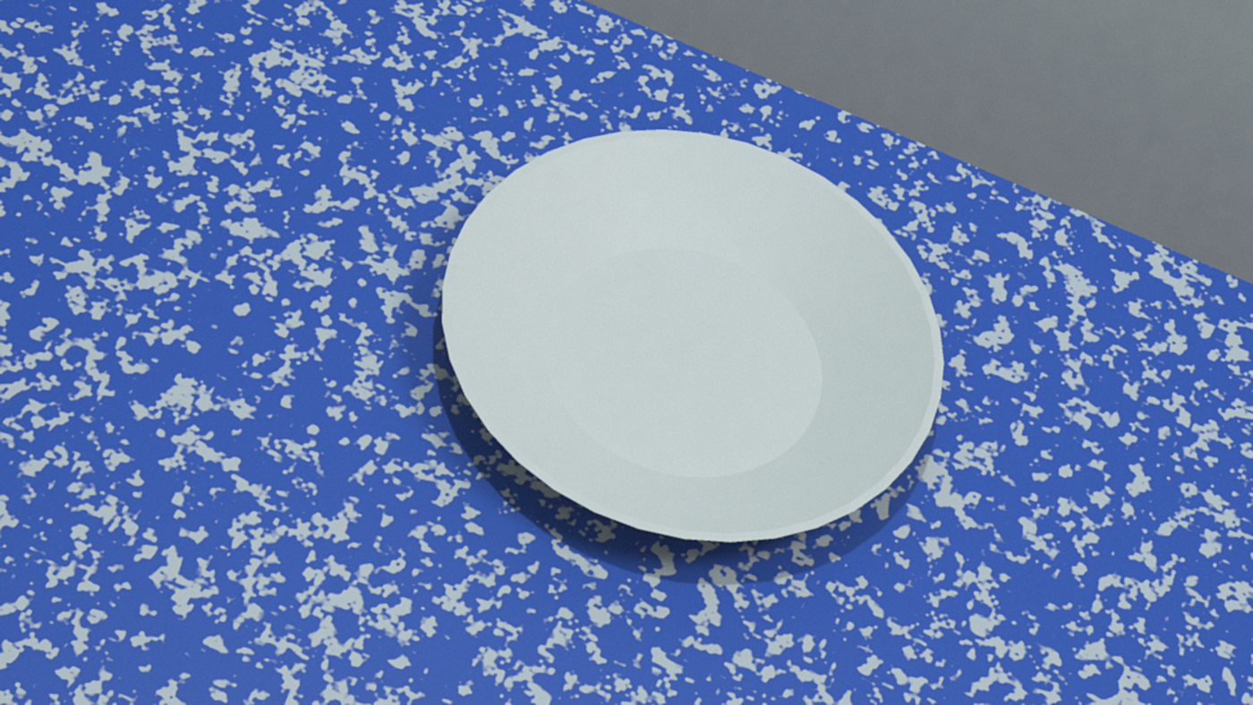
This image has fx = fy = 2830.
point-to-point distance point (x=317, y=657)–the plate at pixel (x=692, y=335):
17.1 centimeters
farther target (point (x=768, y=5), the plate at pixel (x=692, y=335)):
Point (x=768, y=5)
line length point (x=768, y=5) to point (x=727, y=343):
28.4 centimeters
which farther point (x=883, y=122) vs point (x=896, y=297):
Point (x=883, y=122)
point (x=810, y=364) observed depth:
91.8 centimeters
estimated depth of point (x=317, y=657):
82.7 centimeters
